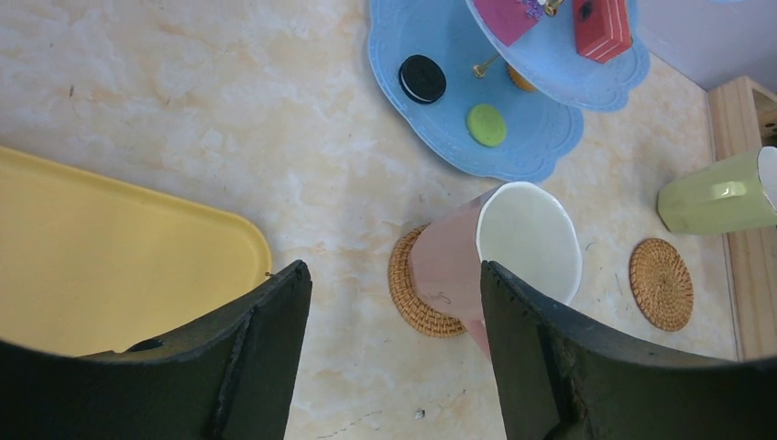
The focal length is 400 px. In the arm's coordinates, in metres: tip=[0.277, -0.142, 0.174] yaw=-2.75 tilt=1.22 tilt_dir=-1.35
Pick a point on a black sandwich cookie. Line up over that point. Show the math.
Black sandwich cookie: at (421, 77)
Where the gripper would land: (304, 308)
Error right in the picture ≈ 0.089 m
Error up in the picture ≈ 0.212 m
Picture right, in the arm's axes = (cos(yaw), sin(yaw)) = (cos(-2.75), sin(-2.75)) = (-0.924, -0.382)
Picture up, in the arm's axes = (-sin(yaw), cos(yaw)) = (0.382, -0.924)
Move = error right · picture right + error up · picture up = 0.089 · (-0.924, -0.382) + 0.212 · (0.382, -0.924) = (-0.001, -0.230) m
New position = tip + move = (0.277, -0.142) + (-0.001, -0.230) = (0.276, -0.372) m
Length of the move = √((-0.001)² + (-0.230)²) = 0.230 m
Already lined up (within 0.02 m)? 0.230 ≥ 0.02, so no
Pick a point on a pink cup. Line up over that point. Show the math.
Pink cup: at (510, 228)
Where the gripper would land: (304, 308)
Error right in the picture ≈ 0.122 m
Error up in the picture ≈ 0.051 m
Picture right, in the arm's axes = (cos(yaw), sin(yaw)) = (cos(-2.75), sin(-2.75)) = (-0.924, -0.382)
Picture up, in the arm's axes = (-sin(yaw), cos(yaw)) = (0.382, -0.924)
Move = error right · picture right + error up · picture up = 0.122 · (-0.924, -0.382) + 0.051 · (0.382, -0.924) = (-0.093, -0.094) m
New position = tip + move = (0.277, -0.142) + (-0.093, -0.094) = (0.184, -0.236) m
Length of the move = √((-0.093)² + (-0.094)²) = 0.132 m
Already lined up (within 0.02 m)? 0.132 ≥ 0.02, so no
